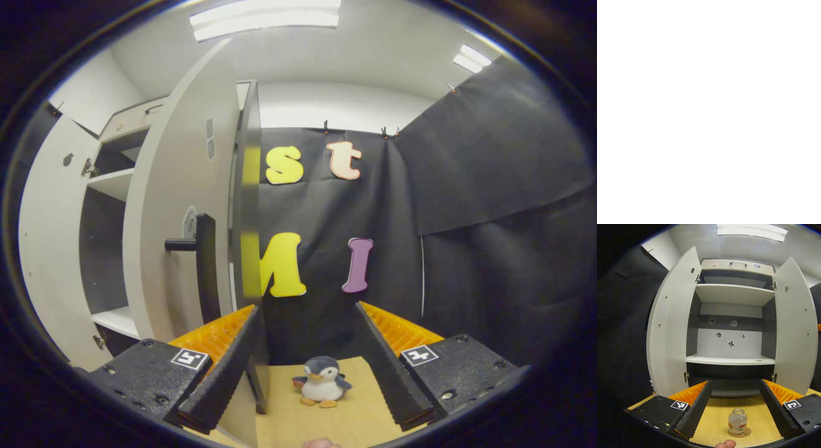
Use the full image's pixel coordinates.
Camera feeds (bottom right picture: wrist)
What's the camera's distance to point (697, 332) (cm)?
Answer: 71 centimeters.
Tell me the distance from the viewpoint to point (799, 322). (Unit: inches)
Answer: 10 inches.
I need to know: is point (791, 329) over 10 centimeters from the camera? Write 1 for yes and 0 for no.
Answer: 1
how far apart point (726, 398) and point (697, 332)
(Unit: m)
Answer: 0.55 meters.
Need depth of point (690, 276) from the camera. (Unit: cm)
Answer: 39 centimeters.
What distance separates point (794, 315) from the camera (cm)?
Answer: 27 centimeters.
